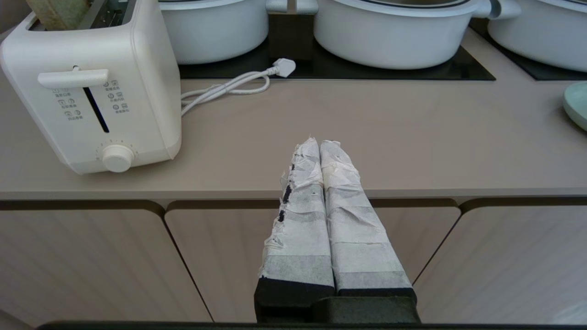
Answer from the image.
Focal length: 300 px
So how far away from us is the spot at pixel <196, 116> in this picture? 47.3 centimeters
Quick one: depth of the spot at pixel <471, 72>? 59.4 centimeters
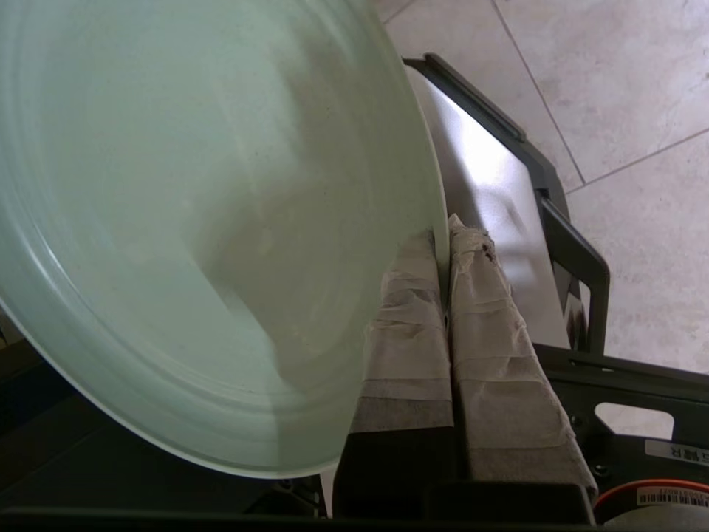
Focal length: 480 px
So how far away from us is the spot at pixel <587, 72> in this picture? 56.6 centimeters
Quick one: depth of the spot at pixel <702, 231>? 57.2 centimeters
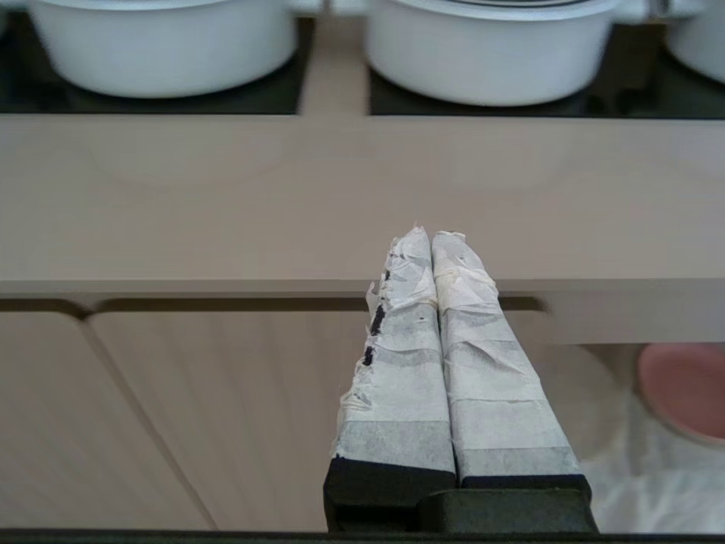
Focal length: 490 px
So how far away from us is the spot at pixel <653, 356> in this picture? 81.0 centimeters
Quick one: depth of the spot at pixel <132, 435>? 55.5 centimeters
